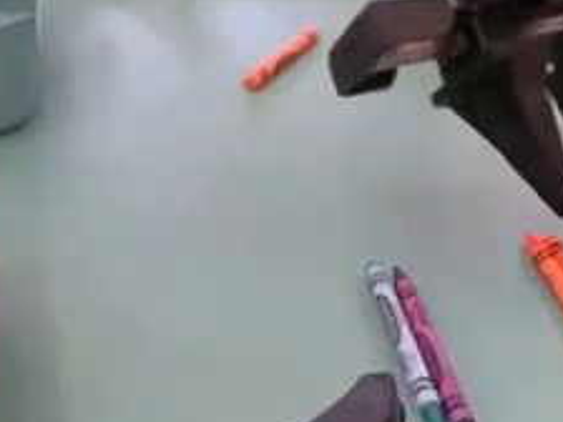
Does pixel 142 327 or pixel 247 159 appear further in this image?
pixel 247 159

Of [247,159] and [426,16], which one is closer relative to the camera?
[426,16]

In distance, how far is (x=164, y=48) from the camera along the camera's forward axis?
533mm

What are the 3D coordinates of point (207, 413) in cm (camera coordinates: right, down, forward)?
(-2.6, 7.4, 30.2)

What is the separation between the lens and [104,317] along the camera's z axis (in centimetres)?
34.0

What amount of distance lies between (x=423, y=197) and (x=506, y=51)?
0.362ft

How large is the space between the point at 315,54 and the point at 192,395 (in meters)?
0.298

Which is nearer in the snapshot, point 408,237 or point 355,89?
point 355,89

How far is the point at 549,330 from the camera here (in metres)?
0.351

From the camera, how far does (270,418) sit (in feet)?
0.987

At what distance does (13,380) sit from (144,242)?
93 millimetres

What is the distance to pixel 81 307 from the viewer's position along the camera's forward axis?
343 millimetres

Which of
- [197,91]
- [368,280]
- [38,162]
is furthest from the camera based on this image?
[197,91]

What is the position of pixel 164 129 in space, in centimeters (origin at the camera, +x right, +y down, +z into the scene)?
(-6.0, -4.3, 45.6)

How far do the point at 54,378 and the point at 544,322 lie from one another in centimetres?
20.5

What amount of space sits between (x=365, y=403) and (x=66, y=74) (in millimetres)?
437

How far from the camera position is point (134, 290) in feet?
1.163

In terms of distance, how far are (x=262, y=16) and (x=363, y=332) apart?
30.9 centimetres

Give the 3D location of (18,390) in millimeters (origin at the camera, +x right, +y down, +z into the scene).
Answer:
(-92, 65, 305)

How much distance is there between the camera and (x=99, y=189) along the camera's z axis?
40.9cm

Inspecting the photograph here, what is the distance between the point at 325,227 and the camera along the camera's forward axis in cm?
39.8

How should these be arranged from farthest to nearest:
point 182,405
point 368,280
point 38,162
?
point 38,162, point 368,280, point 182,405

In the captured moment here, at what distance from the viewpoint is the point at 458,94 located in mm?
338
